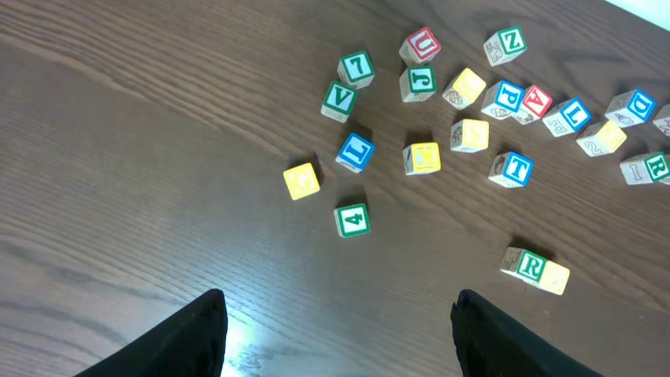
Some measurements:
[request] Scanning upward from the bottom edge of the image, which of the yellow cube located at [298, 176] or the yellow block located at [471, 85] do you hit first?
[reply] the yellow cube
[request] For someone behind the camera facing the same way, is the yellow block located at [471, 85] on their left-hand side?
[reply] no
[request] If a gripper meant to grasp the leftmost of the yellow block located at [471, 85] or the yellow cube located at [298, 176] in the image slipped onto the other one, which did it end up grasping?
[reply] the yellow block
